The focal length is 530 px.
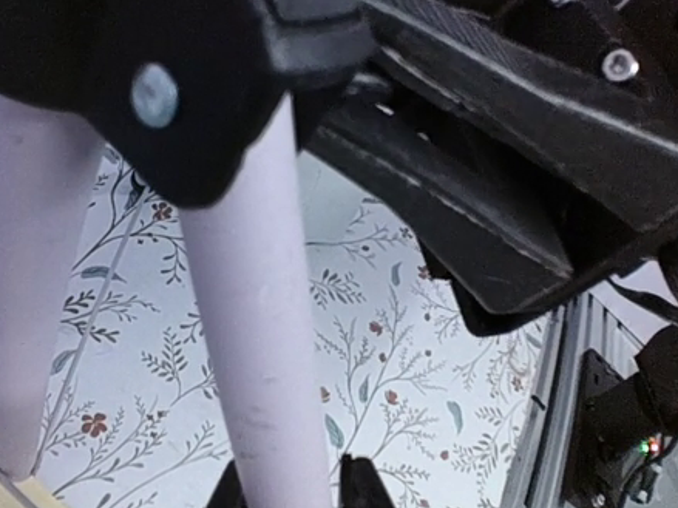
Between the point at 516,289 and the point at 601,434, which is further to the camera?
the point at 601,434

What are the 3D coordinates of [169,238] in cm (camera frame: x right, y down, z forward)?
(-11.4, -1.0, 34.2)

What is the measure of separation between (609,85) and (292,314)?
0.061 m

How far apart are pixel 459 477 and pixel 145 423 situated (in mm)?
215

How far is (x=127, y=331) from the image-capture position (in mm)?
284

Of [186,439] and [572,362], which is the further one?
[572,362]

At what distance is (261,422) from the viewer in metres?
0.063

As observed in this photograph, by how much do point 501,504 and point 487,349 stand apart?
140mm

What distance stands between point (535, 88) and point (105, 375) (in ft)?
0.860

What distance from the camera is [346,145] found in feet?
0.247

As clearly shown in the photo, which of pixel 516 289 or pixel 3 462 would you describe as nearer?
pixel 516 289

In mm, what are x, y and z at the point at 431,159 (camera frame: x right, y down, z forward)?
(15, -15, 81)

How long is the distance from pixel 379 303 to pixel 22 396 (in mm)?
315

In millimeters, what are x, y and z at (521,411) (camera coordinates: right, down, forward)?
(154, 134, 416)

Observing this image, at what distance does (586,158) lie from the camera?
73mm

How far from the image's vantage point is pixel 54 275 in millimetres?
84

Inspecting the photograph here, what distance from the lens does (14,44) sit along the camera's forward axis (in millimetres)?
46

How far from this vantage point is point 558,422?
434 mm

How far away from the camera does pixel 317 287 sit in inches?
15.27

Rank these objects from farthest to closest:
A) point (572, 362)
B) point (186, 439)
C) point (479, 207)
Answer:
point (572, 362) > point (186, 439) > point (479, 207)

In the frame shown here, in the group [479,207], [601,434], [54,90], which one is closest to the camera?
[54,90]

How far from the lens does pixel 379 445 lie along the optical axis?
327mm

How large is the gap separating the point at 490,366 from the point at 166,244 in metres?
0.281
